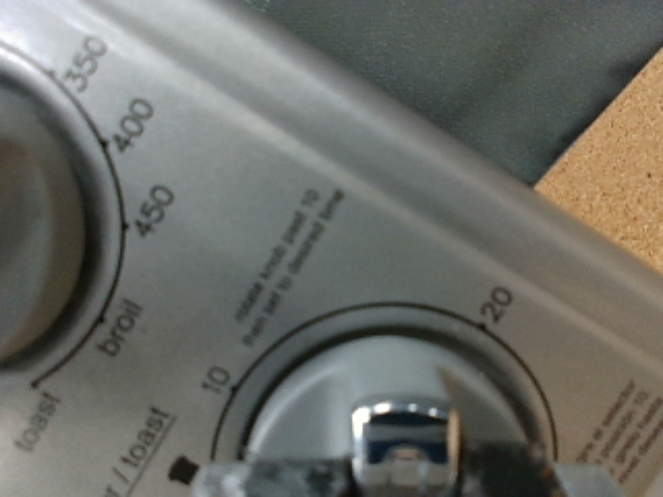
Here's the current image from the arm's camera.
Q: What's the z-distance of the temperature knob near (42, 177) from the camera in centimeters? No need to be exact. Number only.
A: 7
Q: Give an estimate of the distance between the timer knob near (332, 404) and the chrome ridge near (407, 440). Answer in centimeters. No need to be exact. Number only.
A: 1
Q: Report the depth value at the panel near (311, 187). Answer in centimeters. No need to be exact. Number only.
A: 7
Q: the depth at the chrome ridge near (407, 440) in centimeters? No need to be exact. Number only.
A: 7
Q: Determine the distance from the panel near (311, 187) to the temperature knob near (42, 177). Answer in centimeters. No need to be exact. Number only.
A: 3
